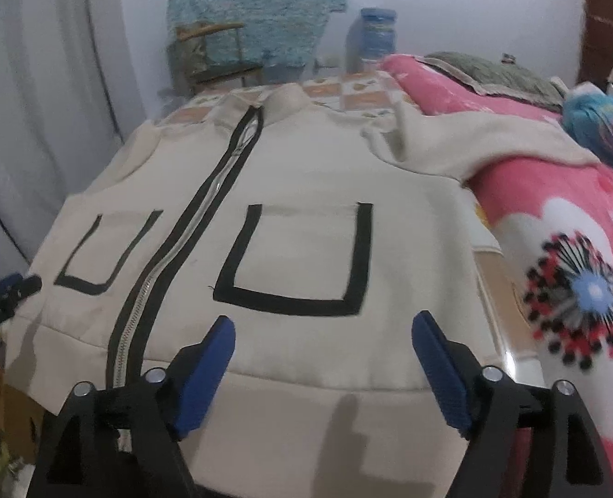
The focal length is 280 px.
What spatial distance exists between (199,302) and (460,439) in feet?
0.669

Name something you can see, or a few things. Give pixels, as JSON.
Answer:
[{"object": "pink flowered blanket", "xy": [601, 292]}]

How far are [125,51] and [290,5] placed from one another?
45.77 inches

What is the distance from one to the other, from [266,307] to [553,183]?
331 millimetres

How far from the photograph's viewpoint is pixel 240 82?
1.761 m

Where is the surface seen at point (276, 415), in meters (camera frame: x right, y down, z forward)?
(-0.019, 0.100, 0.150)

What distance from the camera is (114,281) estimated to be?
231 millimetres

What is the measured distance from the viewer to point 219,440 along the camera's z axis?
0.458ft

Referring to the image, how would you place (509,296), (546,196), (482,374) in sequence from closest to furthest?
(482,374) < (509,296) < (546,196)

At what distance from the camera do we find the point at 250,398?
0.519ft

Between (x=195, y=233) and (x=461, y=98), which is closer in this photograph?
(x=195, y=233)

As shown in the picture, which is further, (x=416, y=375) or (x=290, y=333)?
(x=290, y=333)

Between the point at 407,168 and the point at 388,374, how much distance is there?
0.222 meters

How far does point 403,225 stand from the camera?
0.244 meters

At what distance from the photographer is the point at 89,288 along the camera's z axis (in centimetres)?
22.8

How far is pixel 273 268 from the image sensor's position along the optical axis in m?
0.226

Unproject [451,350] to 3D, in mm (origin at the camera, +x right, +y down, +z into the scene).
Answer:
(48, 34, 81)

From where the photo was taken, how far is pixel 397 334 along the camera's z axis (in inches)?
6.89
